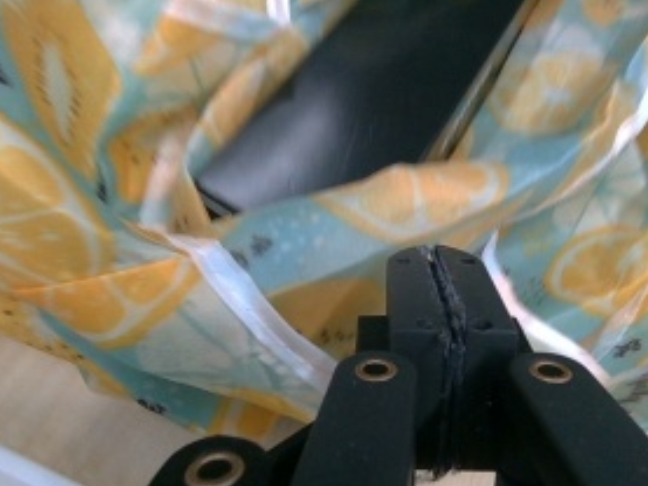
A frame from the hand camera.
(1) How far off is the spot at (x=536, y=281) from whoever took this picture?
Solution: 158 mm
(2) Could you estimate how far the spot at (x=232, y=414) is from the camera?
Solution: 128 mm
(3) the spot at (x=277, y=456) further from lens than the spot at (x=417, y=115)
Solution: no
